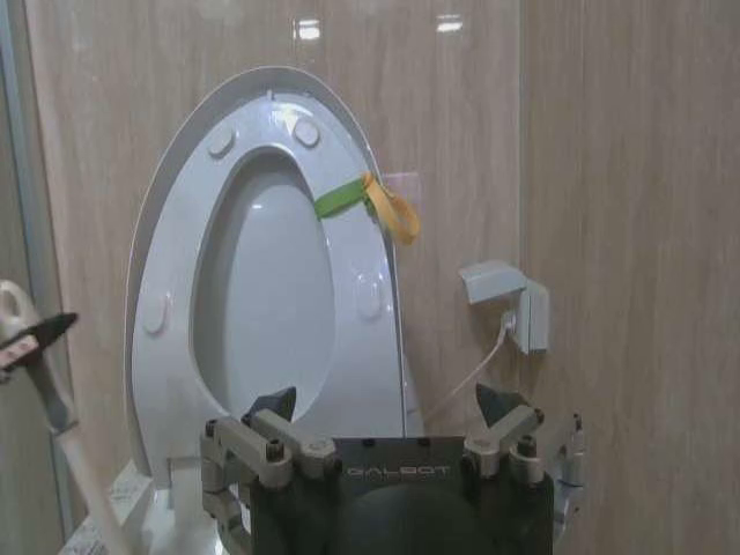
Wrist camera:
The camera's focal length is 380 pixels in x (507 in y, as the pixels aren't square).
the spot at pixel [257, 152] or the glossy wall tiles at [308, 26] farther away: glossy wall tiles at [308, 26]
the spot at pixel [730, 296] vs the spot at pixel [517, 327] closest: spot at pixel [730, 296]
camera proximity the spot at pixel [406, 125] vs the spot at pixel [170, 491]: spot at pixel [170, 491]
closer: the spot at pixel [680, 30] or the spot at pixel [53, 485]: spot at pixel [680, 30]
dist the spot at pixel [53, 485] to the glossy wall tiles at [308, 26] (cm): 102.4
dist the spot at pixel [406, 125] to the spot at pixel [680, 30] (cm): 51.6
